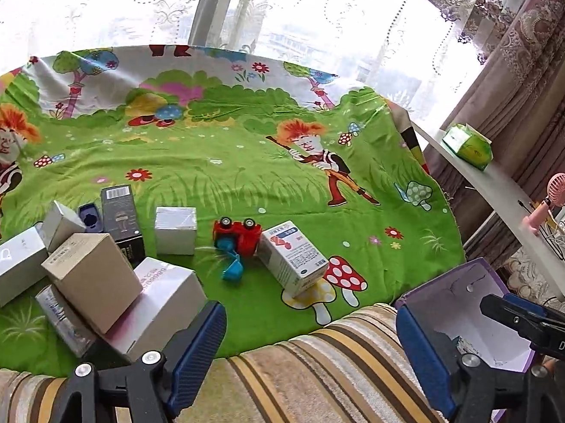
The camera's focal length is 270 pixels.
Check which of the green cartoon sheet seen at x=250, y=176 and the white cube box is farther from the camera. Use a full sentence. Between the green cartoon sheet and the white cube box, the one lying at greater depth is the green cartoon sheet.
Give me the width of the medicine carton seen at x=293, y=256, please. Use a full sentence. The breadth of the medicine carton seen at x=293, y=256 is about 0.075 m.
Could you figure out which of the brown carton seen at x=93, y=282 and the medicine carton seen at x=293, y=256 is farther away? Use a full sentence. Between the medicine carton seen at x=293, y=256 and the brown carton seen at x=93, y=282, the one that lies farther from the camera is the medicine carton.
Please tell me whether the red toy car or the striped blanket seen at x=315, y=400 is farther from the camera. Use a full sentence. Comparing how far the red toy car and the striped blanket are from the camera, the farther is the red toy car.
